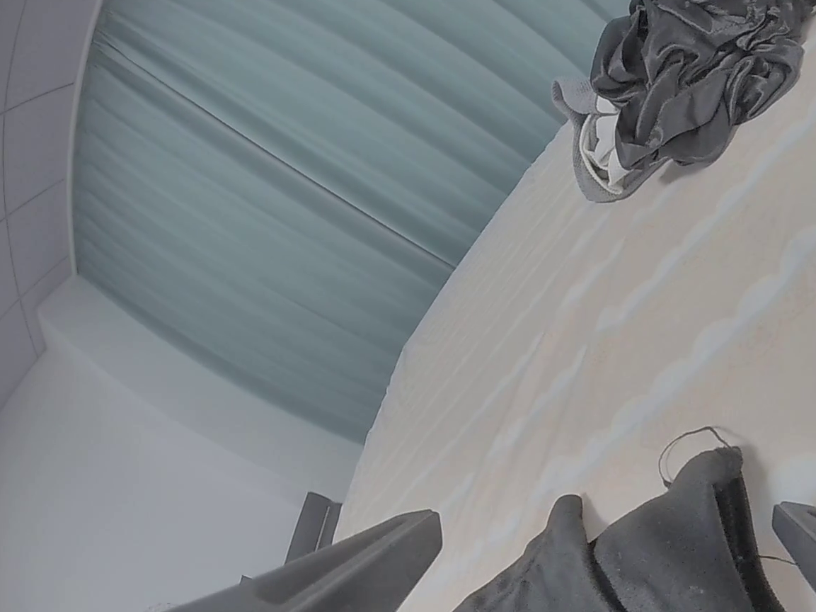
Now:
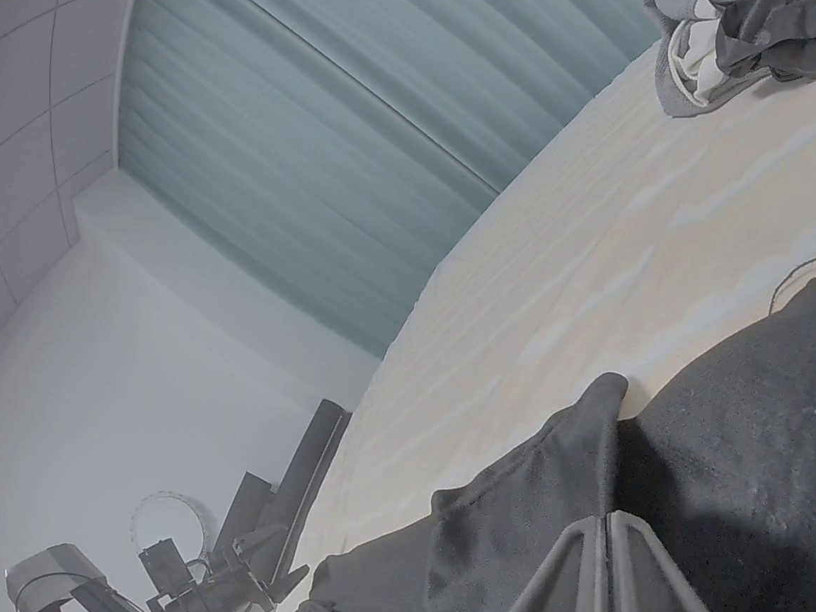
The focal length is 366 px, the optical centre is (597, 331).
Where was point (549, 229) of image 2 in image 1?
[500, 319]
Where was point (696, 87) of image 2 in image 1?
[608, 177]
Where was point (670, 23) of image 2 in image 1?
[578, 117]
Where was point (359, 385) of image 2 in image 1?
[344, 475]
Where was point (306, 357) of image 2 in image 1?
[285, 452]
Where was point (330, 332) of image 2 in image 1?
[306, 423]
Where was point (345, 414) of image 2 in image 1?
[333, 505]
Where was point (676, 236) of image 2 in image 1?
[603, 338]
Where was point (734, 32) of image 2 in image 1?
[631, 131]
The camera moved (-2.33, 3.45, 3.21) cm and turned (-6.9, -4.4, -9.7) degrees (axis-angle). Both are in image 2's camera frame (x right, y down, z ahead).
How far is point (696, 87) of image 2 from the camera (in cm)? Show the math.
Match in image 1: (608, 177)
Lens distortion: too large to triangulate
Estimated depth ≈ 27.6 cm
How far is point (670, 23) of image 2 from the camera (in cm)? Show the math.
Match in image 1: (578, 117)
Lens distortion: too large to triangulate
Estimated depth ≈ 28.4 cm
